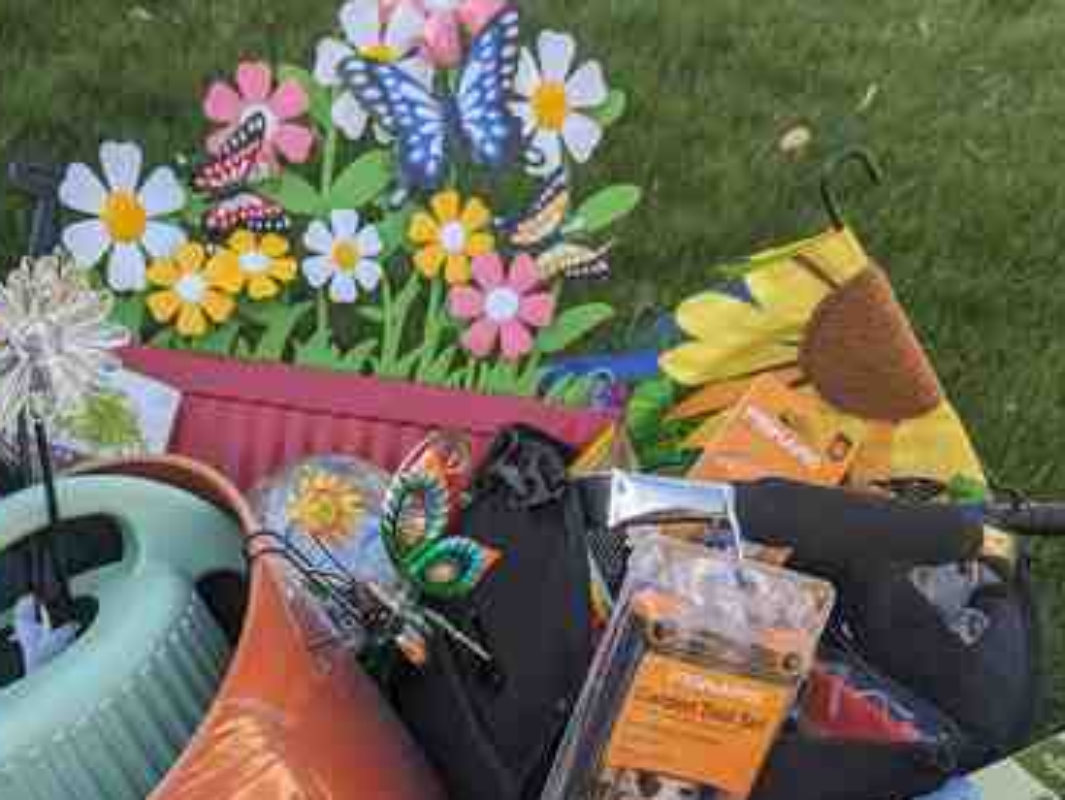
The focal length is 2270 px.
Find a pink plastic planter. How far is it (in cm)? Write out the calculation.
Location: (324, 411)
Opposite edges: (126, 365), (603, 423)
Size in the image = √((603 − 126)² + (423 − 365)²) = 481 px
Actual size ≈ 27.2 cm
Distance from the camera = focal length × actual size ÷ size in the image = 2270 × 27.2 ÷ 481 = 128.4 cm
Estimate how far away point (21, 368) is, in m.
1.062
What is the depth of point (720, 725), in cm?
95.1
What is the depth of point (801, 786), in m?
1.011
